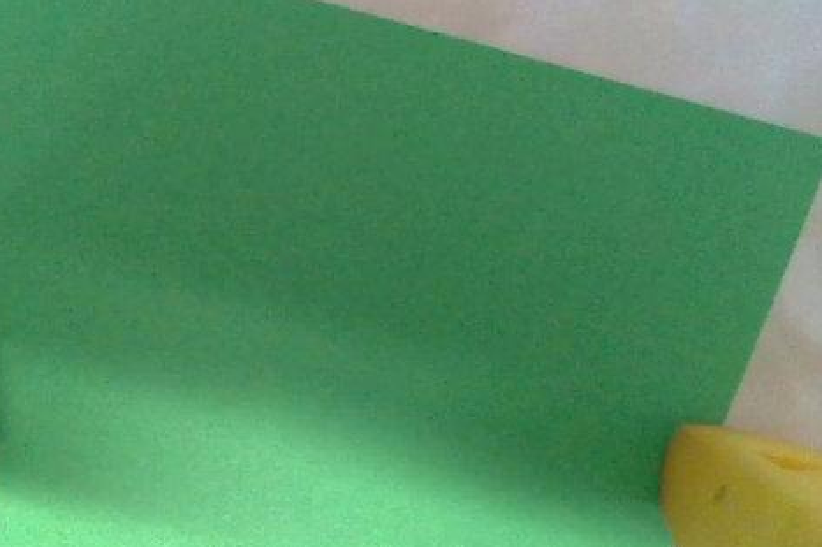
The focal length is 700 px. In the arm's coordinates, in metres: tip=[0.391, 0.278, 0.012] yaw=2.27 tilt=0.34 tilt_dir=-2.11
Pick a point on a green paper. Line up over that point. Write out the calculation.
Green paper: pixel (317, 308)
Spot straight below the gripper: (327, 451)
Error right in the image ≈ -0.001 m
Error up in the image ≈ 0.020 m
Image right, in the arm's axes = (cos(yaw), sin(yaw)) = (cos(2.27), sin(2.27)) = (-0.644, 0.765)
Image up, in the arm's axes = (-sin(yaw), cos(yaw)) = (-0.765, -0.644)
Move = error right · image right + error up · image up = -0.001 · (-0.644, 0.765) + 0.020 · (-0.765, -0.644) = (-0.015, -0.014) m
New position = tip + move = (0.391, 0.278) + (-0.015, -0.014) = (0.376, 0.264) m
Length of the move = √((-0.015)² + (-0.014)²) = 0.021 m
Already lined up (within 0.02 m)? 0.021 ≥ 0.02, so no
